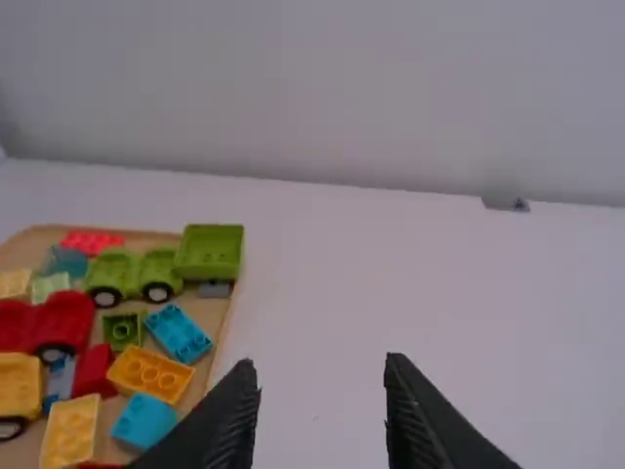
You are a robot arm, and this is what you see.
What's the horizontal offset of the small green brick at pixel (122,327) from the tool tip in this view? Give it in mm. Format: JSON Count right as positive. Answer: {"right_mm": -176}
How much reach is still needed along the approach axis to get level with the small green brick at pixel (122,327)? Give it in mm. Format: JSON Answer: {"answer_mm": 197}
